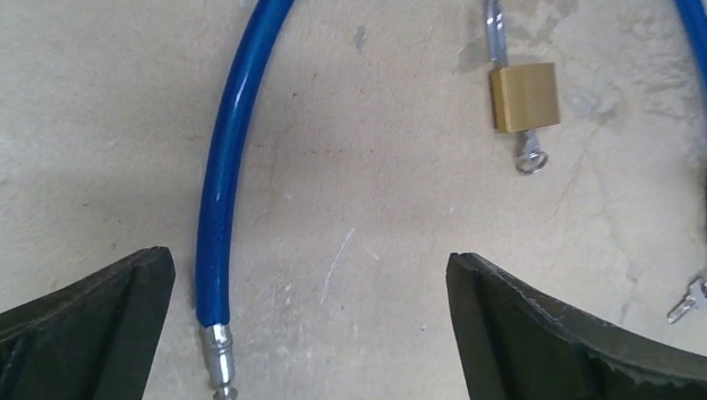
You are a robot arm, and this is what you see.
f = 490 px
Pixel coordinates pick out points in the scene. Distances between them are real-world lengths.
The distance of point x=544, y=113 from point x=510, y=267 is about 8.1 cm.
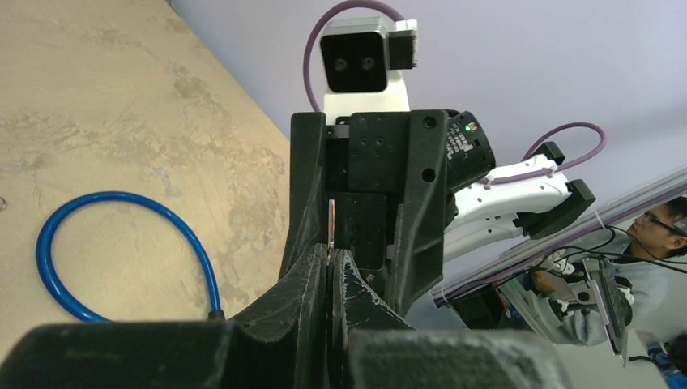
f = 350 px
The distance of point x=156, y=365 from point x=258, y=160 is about 69.7 cm.
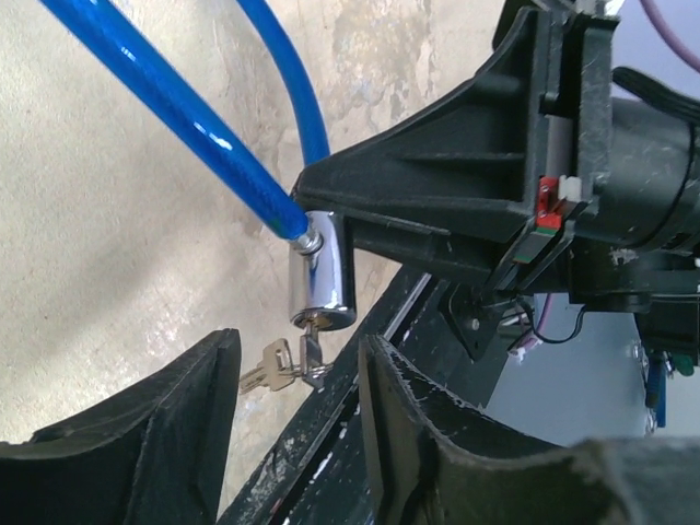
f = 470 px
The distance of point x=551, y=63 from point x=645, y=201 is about 6.2 cm.
